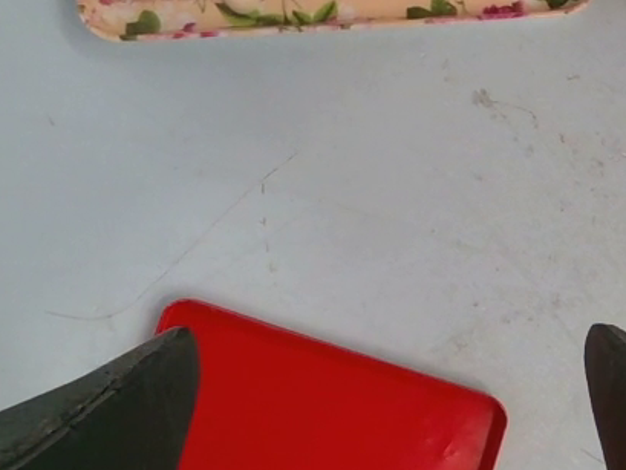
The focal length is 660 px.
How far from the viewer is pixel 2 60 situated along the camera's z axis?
40.7 centimetres

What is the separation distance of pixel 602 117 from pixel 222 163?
224 millimetres

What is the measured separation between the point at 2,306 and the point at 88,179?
86mm

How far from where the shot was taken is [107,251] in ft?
1.282

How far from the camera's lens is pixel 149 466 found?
12.1 centimetres

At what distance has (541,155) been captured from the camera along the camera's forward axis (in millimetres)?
374

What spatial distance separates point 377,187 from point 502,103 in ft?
0.293

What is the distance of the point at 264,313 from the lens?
379 mm

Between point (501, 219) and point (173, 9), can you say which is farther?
point (173, 9)

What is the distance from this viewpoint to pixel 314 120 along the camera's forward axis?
387 mm

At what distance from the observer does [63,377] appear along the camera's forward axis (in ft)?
1.267

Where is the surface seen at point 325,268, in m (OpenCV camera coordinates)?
(0.008, 0.019, 0.379)

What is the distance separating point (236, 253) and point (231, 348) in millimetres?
54

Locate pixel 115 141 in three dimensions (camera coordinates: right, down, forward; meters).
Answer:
(-0.111, -0.053, 0.396)

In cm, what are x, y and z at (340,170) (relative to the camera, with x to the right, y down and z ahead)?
(1.7, -3.7, 38.3)

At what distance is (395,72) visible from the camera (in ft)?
1.266

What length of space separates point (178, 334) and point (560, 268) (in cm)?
28.2

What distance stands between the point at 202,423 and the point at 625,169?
0.284 m

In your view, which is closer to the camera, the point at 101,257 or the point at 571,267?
the point at 571,267

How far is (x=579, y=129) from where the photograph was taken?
14.70 inches
